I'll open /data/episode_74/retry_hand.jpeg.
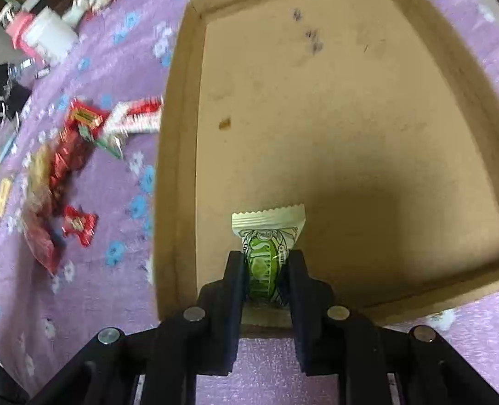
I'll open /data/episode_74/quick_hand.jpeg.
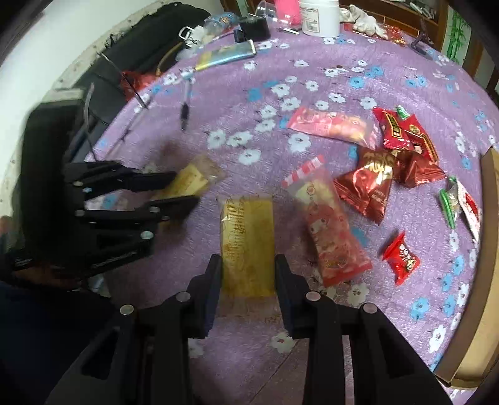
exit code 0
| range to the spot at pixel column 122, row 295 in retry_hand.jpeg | 7.8 inches |
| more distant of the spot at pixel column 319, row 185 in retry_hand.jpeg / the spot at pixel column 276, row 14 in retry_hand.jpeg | The spot at pixel column 276, row 14 in retry_hand.jpeg |
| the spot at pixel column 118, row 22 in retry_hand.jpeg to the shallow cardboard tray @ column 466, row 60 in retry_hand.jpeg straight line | 18.7 inches |
